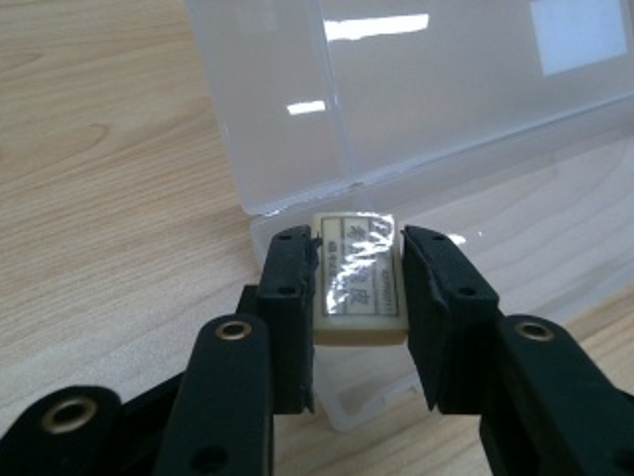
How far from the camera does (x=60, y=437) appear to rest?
0.05 metres

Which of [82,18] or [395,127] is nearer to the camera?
[395,127]

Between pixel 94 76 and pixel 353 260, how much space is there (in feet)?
0.57

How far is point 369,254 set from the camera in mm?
108

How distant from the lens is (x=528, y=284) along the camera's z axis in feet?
0.54

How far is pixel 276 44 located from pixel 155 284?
0.298 feet

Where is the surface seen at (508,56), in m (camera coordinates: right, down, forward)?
(0.079, -0.075, 0.176)

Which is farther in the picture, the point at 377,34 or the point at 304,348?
the point at 377,34

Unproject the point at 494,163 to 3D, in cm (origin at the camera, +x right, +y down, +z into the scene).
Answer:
(7.9, -3.3, 19.3)

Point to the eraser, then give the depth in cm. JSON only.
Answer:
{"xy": [361, 278], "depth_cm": 10.1}

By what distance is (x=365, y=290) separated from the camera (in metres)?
0.10

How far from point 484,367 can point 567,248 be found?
12.5 cm

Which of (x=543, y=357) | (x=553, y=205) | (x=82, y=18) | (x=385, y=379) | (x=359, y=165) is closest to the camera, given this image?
(x=543, y=357)

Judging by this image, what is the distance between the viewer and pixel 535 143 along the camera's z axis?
0.20 m

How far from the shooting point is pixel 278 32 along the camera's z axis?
0.459 feet

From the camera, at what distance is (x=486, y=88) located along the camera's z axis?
175mm

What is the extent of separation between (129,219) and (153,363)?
5.8 centimetres

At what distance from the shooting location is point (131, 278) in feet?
0.49
